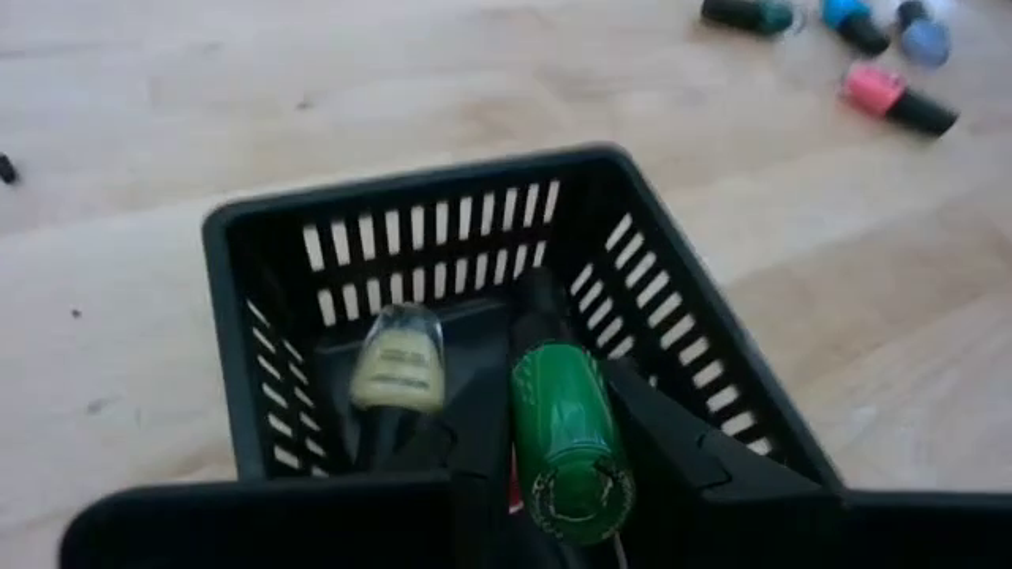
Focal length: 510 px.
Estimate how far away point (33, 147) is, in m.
0.176
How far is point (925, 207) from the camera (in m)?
0.253
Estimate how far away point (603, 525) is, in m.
0.076
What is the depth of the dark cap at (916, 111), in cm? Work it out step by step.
Physical span ≈ 2.9 cm
Opposite edges: (897, 102), (947, 127)
Span in pixels = √((947 − 897)² + (127 − 102)²) = 56 px
Depth = focal length × physical span / span in pixels = 510 × 2.9 / 56 = 26.4 cm
